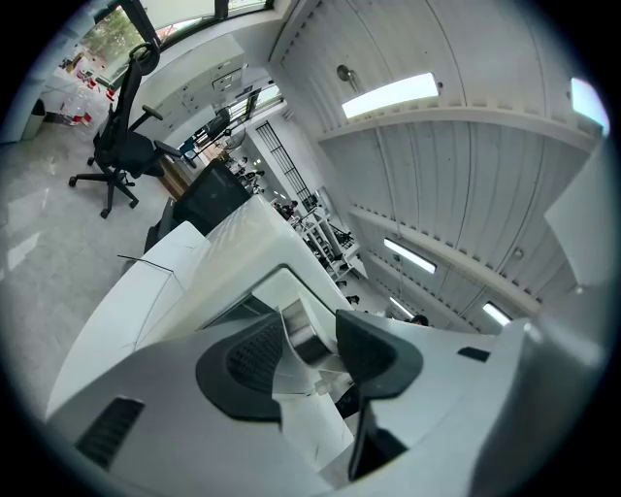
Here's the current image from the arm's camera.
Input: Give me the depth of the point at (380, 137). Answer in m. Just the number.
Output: 1.60
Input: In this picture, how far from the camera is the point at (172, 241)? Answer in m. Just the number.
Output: 0.32
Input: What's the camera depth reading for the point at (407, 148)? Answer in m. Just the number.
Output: 1.49
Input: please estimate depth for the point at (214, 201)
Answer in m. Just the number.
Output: 0.77
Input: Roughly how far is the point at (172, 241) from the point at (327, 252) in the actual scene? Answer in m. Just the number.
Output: 3.53
